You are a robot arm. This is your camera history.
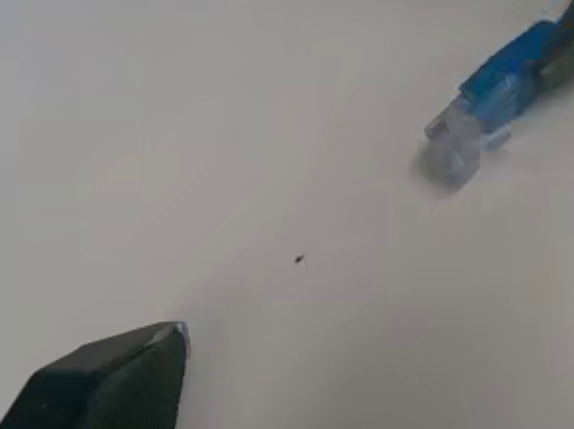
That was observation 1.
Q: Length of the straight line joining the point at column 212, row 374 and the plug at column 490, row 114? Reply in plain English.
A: Straight-line distance, the point at column 212, row 374 to the plug at column 490, row 114: 0.065 m.
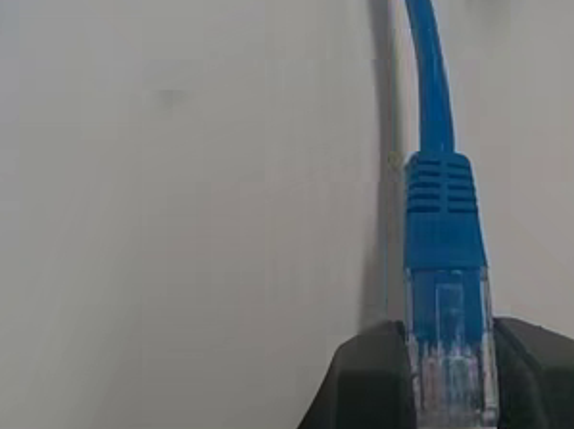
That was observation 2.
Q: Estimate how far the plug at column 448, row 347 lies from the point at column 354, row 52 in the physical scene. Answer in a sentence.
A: The 3D distance between the point at column 354, row 52 and the plug at column 448, row 347 comes to 0.081 m.
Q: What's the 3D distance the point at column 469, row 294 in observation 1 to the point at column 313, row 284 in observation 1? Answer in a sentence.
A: Taking depth into account, the point at column 469, row 294 in observation 1 and the point at column 313, row 284 in observation 1 are 0.025 m apart.
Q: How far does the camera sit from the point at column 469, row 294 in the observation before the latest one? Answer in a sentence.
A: The point at column 469, row 294 in the observation before the latest one is at a depth of 0.117 m.
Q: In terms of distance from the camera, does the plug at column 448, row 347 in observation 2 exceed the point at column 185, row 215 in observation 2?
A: No
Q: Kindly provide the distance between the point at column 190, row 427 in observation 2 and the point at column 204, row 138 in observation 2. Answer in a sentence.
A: The straight-line distance between the point at column 190, row 427 in observation 2 and the point at column 204, row 138 in observation 2 is 0.056 m.
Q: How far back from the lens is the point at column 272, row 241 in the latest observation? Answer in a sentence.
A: From where the picture was taken, the point at column 272, row 241 in the latest observation is about 0.130 m away.
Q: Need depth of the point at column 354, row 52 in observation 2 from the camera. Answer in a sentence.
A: The point at column 354, row 52 in observation 2 has a depth from the camera of 0.157 m.
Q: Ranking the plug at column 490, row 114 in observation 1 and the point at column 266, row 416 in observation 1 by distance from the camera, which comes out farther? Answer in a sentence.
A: As for the plug at column 490, row 114 in observation 1 and the point at column 266, row 416 in observation 1, the farther away is the plug at column 490, row 114 in observation 1.
